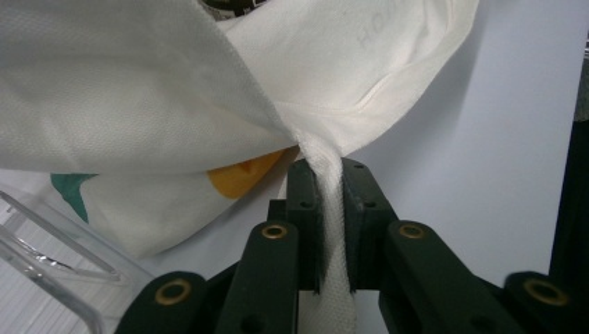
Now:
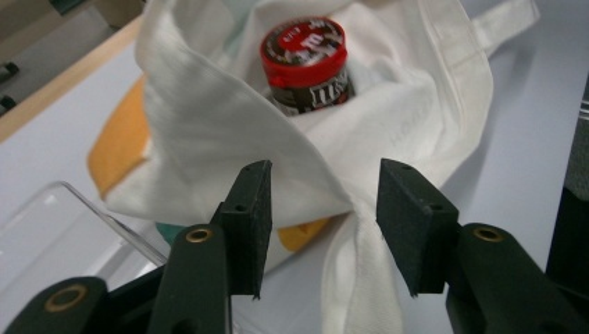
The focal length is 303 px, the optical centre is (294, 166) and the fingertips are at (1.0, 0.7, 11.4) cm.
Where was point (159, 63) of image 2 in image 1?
out of view
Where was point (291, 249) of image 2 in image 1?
[232, 196]
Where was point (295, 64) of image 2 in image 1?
out of view
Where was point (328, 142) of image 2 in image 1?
[267, 39]
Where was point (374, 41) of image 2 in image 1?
out of view
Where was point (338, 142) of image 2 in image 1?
[282, 39]
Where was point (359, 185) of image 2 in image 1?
[309, 112]
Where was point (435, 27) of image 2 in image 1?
out of view
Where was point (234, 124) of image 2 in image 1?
out of view
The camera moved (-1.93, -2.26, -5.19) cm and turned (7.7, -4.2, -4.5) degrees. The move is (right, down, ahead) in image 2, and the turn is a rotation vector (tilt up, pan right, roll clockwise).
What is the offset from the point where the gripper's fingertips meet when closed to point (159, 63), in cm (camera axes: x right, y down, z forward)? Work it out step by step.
Same point in image 1: out of view, so can't triangulate
Depth: about 11.7 cm
Right of the camera = (x - centre x) * depth / focal length = (159 - 294) * 11.7 / 303 = -5.2 cm
Down from the camera = (y - centre y) * depth / focal length = (63 - 166) * 11.7 / 303 = -4.0 cm
From the fingertips = (right, down, depth) - fingertips = (-5.2, -4.0, 11.7) - (1.0, 0.7, 11.4) = (-6.2, -4.7, 0.3) cm
Would closing now pinch that exact spot? no
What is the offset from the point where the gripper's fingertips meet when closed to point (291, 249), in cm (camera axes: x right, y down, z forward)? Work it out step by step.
Same point in image 1: (232, 196)
Lens distortion: small
With the camera's turn undone = (232, 196) rotated by (-7.7, 4.2, 4.5) degrees = (250, 233)
Shift in x = 250 - 291 = -41 px
Pixels from centre = 250 - 294 = -44 px
Depth = (focal length * move right - pixels from centre * move ahead) / shift = (303 * (-1.93) - (-44) * (-5.19)) / (-41) = (-584.79 - 228.36) / (-41) = -813.15 / (-41) = 19.8 cm
Right of the camera = (x - centre x) * depth / focal length = (291 - 294) * 19.8 / 303 = -0.2 cm
Down from the camera = (y - centre y) * depth / focal length = (249 - 166) * 19.8 / 303 = 5.4 cm
From the fingertips = (right, down, depth) - fingertips = (-0.2, 5.4, 19.8) - (1.0, 0.7, 11.4) = (-1.2, 4.7, 8.4) cm
Would closing now pinch that exact spot? no
